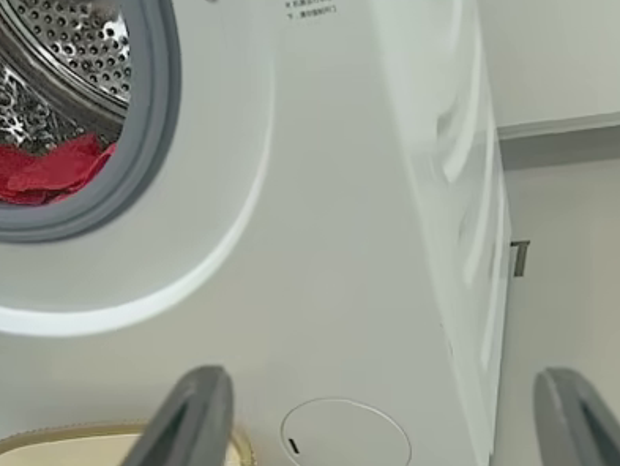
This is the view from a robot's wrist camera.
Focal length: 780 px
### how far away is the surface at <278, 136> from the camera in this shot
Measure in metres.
~0.442m

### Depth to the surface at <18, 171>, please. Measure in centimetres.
~58.5cm

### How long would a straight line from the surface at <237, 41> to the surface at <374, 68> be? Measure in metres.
~0.077m

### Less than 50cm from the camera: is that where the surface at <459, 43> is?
no

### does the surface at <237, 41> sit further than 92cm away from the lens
no

